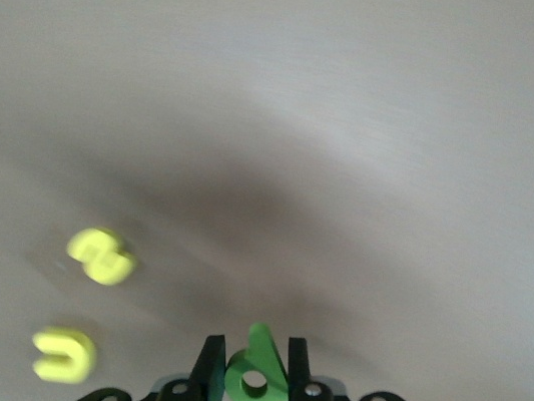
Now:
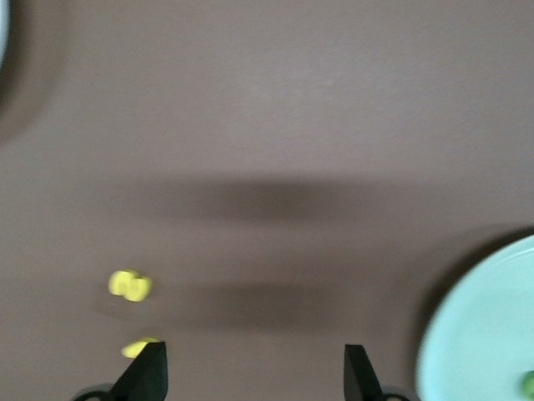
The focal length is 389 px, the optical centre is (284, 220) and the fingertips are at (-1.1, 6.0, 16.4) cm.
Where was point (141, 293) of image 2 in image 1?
[112, 276]
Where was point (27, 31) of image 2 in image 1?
out of view
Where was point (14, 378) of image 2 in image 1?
out of view
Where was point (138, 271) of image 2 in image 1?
[123, 243]
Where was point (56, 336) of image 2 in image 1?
out of view
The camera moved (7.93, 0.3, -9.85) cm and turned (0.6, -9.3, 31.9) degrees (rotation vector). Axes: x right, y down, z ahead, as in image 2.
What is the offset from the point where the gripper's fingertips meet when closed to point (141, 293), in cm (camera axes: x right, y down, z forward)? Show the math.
Same point in image 1: (112, 276)
Lens distortion: small
Corrected for the turn = (112, 276) rotated by (-0.6, 9.3, -31.9) degrees = (233, 339)
Parallax in x = 233 - 141 = 92 px
Pixels from centre = 233 - 284 = -51 px
Depth = (focal length × move right - pixels from centre × move ahead) / parallax = (389 × 7.93 - (-51) × (-9.85)) / 92 = (3084.77 - 502.35) / 92 = 2582.42 / 92 = 28.1 cm
Right of the camera = (x - centre x) × depth / focal length = (141 - 284) × 28.1 / 389 = -10.3 cm
Down from the camera = (y - centre y) × depth / focal length = (293 - 220) × 28.1 / 389 = 5.3 cm
Offset = (right, down, depth) - fingertips = (-10.3, 5.3, 28.1) - (-1.1, 6.0, 16.4) = (-9.2, -0.7, 11.7) cm
Is that point where the fingertips would close? no
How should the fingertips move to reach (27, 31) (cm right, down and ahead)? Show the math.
Same point in image 1: out of view, so can't triangulate
Depth ≈ 25.5 cm
Right of the camera ≈ -17.0 cm
Down from the camera ≈ -12.5 cm
Offset = (right, down, depth) - fingertips = (-17.0, -12.5, 25.5) - (-1.1, 6.0, 16.4) = (-15.9, -18.5, 9.1) cm
Is that point where the fingertips would close? no
